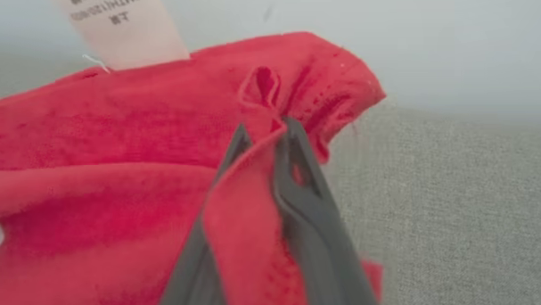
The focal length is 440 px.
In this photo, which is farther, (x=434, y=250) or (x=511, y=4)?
(x=511, y=4)

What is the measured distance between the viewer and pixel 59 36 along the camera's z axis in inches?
20.63

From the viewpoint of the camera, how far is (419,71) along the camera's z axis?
42.9 centimetres

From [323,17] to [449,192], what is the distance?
237mm

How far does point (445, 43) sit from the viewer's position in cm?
40.4

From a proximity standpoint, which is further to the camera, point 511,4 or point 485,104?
point 485,104

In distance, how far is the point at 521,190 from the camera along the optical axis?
0.250m

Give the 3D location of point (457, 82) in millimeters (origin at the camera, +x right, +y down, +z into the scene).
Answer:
(188, -70, 425)

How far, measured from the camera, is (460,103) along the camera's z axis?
0.438 m

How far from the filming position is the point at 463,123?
30.2 cm

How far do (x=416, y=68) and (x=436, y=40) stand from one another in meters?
0.034

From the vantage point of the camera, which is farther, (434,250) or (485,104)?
(485,104)

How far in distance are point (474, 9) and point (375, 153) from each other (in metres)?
0.201

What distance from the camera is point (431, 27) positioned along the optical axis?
397 mm

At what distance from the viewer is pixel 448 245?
0.221 meters

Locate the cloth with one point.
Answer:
(86, 185)

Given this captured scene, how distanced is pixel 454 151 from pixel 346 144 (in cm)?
6.9

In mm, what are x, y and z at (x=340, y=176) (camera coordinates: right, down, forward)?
(43, 14, 262)
